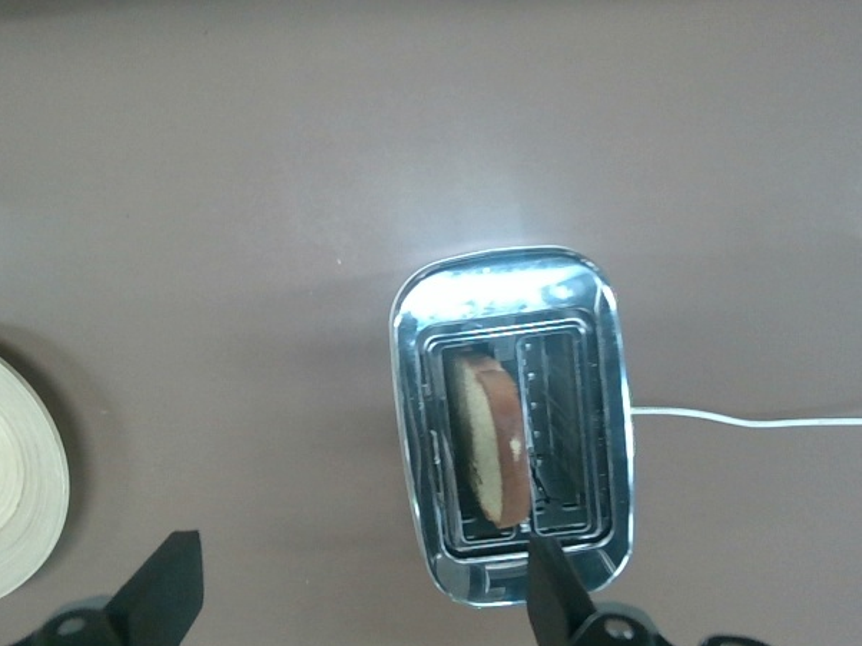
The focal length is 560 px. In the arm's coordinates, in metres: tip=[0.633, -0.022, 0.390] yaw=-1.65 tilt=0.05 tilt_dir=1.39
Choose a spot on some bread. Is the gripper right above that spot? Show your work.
Bread: at (497, 439)
Going straight down, the gripper lands at: (404, 398)
Error right in the image ≈ 0.057 m
Error up in the image ≈ -0.013 m
Image right, in the arm's axes = (cos(yaw), sin(yaw)) = (cos(-1.65), sin(-1.65)) = (-0.079, -0.997)
Image up, in the arm's axes = (-sin(yaw), cos(yaw)) = (0.997, -0.079)
Move = error right × image right + error up × image up = 0.057 × (-0.079, -0.997) + (-0.013) × (0.997, -0.079) = (-0.017, -0.056) m
Target = tip + move = (0.633, -0.022) + (-0.017, -0.056) = (0.616, -0.078) m
Length of the move = √((-0.017)² + (-0.056)²) = 0.059 m
Lined up (within 0.02 m)? 0.059 ≥ 0.02, so no
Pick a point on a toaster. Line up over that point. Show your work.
Toaster: at (511, 280)
Going straight down, the gripper lands at: (404, 398)
Error right in the image ≈ 0.072 m
Error up in the image ≈ 0.079 m
Image right, in the arm's axes = (cos(yaw), sin(yaw)) = (cos(-1.65), sin(-1.65)) = (-0.079, -0.997)
Image up, in the arm's axes = (-sin(yaw), cos(yaw)) = (0.997, -0.079)
Move = error right × image right + error up × image up = 0.072 × (-0.079, -0.997) + 0.079 × (0.997, -0.079) = (0.073, -0.078) m
Target = tip + move = (0.633, -0.022) + (0.073, -0.078) = (0.706, -0.100) m
Length of the move = √(0.073² + (-0.078)²) = 0.107 m
Lined up before moving (within 0.02 m)? 0.107 ≥ 0.02, so no
